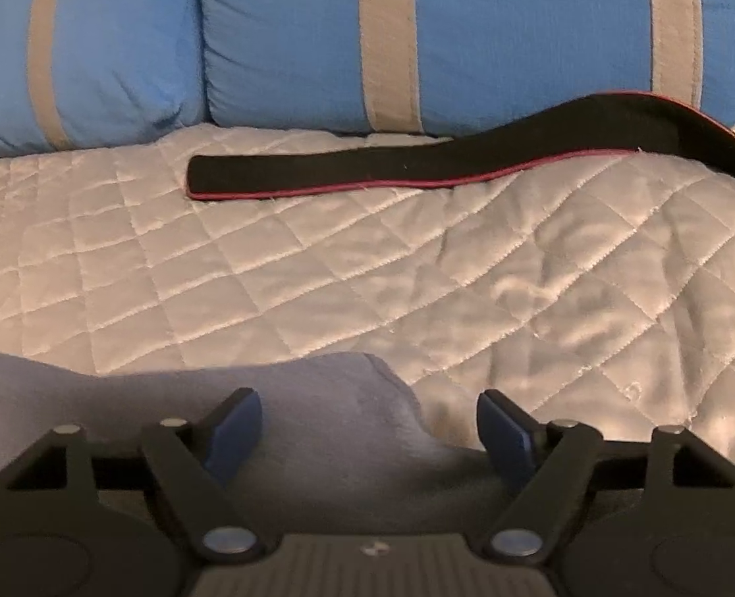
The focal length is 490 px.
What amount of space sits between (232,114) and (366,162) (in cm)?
16.4

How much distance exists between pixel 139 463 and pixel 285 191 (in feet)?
0.872

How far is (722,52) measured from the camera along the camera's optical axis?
0.252m

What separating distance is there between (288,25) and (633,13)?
0.877ft

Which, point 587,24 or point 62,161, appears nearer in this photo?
point 587,24

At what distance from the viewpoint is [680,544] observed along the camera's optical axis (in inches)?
1.96

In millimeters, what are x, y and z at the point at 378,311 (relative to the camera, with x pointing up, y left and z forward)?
(-6, -5, 236)

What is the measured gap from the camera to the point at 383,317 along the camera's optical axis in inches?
9.13

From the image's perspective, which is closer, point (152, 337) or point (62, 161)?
point (152, 337)

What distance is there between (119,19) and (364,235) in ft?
1.142

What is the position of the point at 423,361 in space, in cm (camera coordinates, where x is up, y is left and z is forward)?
(-2.6, -2.4, 20.5)

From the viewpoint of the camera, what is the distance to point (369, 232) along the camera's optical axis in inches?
11.23

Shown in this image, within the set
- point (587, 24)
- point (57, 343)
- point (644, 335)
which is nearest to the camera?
point (644, 335)

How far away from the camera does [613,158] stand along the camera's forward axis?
0.270m

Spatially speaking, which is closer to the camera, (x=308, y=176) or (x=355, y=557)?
(x=355, y=557)

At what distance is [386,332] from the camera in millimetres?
223

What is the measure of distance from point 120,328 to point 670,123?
370 millimetres

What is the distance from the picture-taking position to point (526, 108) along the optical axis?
1.065 ft

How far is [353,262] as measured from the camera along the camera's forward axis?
10.55 inches

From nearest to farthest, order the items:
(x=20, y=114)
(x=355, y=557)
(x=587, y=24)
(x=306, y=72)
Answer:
1. (x=355, y=557)
2. (x=587, y=24)
3. (x=306, y=72)
4. (x=20, y=114)

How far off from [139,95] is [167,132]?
0.157 ft

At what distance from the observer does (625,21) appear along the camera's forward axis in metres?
0.270

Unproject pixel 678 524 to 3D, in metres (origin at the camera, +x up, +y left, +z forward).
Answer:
(-0.033, -0.044, 0.053)
